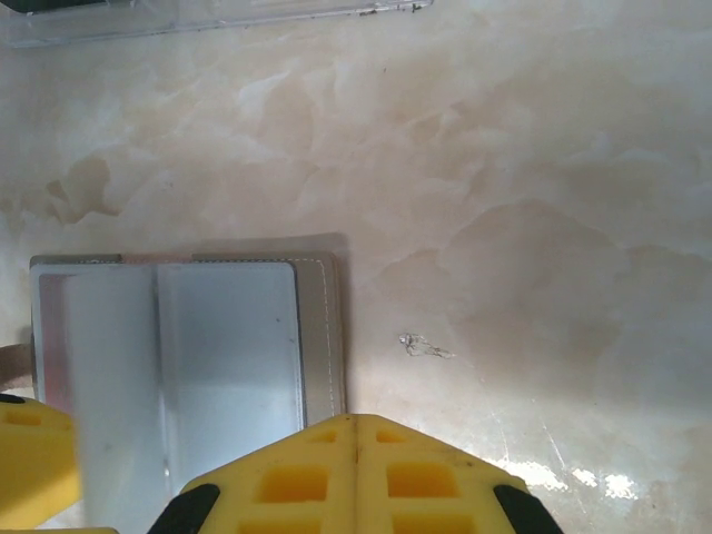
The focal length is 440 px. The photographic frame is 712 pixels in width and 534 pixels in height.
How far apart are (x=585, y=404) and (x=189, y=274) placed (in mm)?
137

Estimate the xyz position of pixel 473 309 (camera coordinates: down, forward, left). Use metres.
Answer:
(0.011, 0.132, -0.035)

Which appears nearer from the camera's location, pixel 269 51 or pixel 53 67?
pixel 269 51

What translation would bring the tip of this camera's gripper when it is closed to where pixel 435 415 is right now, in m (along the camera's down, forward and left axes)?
(0.010, 0.045, -0.024)

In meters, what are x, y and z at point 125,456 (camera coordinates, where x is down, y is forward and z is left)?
(0.065, 0.153, 0.082)

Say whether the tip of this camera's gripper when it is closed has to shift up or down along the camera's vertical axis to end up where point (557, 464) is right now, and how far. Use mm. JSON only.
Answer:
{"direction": "down", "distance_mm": 21}

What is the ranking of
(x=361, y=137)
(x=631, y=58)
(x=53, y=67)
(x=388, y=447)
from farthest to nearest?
1. (x=53, y=67)
2. (x=361, y=137)
3. (x=631, y=58)
4. (x=388, y=447)

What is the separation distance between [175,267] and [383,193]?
0.086 meters

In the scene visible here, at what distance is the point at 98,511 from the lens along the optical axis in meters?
0.146

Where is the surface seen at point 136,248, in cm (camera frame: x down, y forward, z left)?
(-1.0, 18.0, 9.1)

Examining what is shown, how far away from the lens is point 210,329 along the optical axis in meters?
0.158

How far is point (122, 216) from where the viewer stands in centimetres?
18.2

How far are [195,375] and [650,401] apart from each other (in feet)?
0.479

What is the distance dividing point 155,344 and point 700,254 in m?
0.178

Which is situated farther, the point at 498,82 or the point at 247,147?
the point at 247,147

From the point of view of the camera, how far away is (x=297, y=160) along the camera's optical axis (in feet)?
0.493

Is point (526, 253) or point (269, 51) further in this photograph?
point (269, 51)

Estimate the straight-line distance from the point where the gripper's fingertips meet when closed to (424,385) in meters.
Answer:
0.050

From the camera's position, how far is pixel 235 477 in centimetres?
6.6

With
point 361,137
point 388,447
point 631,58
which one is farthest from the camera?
point 361,137

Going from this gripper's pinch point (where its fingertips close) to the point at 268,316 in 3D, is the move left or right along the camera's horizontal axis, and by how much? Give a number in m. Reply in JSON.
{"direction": "left", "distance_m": 0.030}

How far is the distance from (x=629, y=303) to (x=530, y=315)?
0.025 meters

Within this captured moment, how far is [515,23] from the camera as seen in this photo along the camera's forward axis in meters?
0.122

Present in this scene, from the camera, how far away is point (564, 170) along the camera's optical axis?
0.120 m

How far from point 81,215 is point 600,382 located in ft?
0.685

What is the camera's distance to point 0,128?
0.207m

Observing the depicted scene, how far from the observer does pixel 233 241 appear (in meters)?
0.162
